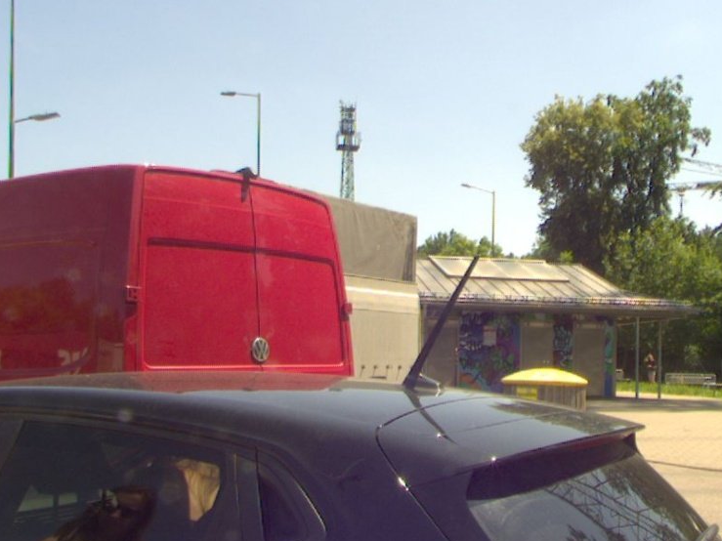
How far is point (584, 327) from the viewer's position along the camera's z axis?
29838 millimetres

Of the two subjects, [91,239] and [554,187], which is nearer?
[91,239]

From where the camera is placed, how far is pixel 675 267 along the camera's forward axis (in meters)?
47.3

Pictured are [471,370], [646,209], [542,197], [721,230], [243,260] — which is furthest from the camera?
[542,197]

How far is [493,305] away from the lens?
2741 centimetres

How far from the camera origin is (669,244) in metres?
47.9

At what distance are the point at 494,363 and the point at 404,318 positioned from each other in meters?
20.4

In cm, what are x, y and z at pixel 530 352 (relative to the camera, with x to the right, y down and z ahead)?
(532, 245, 2960)

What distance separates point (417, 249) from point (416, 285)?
357mm

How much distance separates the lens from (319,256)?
240 inches

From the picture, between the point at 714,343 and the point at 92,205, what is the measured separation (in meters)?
53.4

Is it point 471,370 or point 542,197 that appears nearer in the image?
point 471,370

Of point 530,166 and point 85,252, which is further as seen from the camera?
point 530,166

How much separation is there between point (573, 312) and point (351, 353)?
2297 cm

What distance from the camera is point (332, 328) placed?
6.10 meters

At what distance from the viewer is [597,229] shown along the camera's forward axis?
2525 inches

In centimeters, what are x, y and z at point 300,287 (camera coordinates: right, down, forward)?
(-36, 11, 591)

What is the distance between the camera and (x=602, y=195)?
6269 cm

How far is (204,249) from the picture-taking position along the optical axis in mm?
5359

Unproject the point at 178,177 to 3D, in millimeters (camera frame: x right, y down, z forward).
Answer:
(-978, -476, 5326)

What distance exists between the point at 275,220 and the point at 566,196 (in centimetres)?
6093

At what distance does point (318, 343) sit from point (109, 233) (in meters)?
1.47

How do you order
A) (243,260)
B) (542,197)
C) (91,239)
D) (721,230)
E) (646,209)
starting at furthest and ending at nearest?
(542,197)
(646,209)
(721,230)
(243,260)
(91,239)
